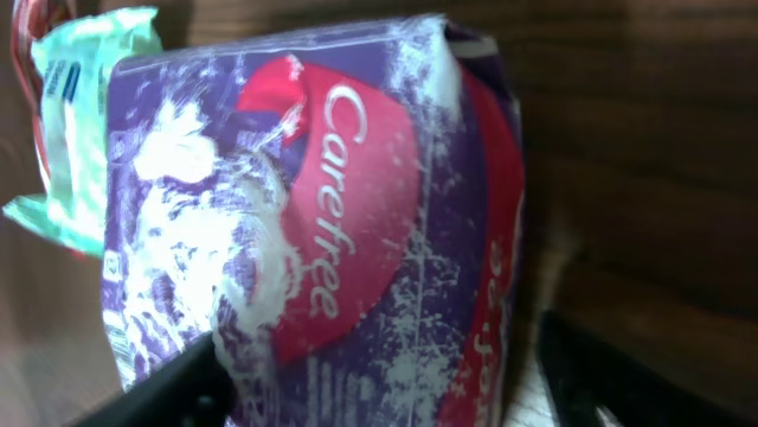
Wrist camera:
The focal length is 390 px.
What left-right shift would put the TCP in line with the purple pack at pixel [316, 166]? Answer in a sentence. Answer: The arm's lateral step to align the jaws with the purple pack at pixel [316, 166] is 0.010m left.
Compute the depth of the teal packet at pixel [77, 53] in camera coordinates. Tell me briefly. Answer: The teal packet at pixel [77, 53] sits 0.173m from the camera.
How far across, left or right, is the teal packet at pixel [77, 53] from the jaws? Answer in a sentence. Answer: Lining my fingers up with the teal packet at pixel [77, 53] takes a sideways move of 0.136m left.
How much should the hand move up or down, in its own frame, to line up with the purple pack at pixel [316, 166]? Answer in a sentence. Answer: The gripper's vertical error to the purple pack at pixel [316, 166], expressed in its own frame, is 0.050m up.
